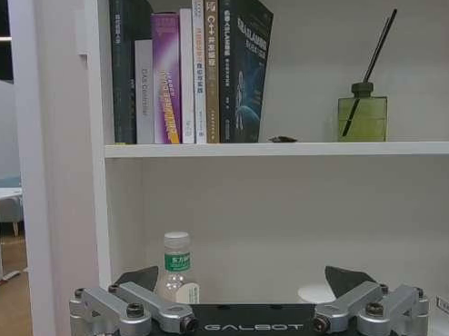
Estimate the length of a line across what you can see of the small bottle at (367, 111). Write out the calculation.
Physical size: about 8.8 cm
Endpoints: (338, 111), (386, 111)
Size in pixels = 386 - 338 = 48 px
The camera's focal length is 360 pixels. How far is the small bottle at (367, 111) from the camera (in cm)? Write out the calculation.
Depth = focal length * physical size / size in pixels = 360 * 8.8 / 48 = 66.0 cm
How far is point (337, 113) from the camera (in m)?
0.75
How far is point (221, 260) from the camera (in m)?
0.79
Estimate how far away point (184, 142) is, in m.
0.58
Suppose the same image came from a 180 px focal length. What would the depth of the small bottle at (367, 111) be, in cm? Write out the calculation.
Depth = focal length * physical size / size in pixels = 180 * 8.8 / 48 = 33.0 cm
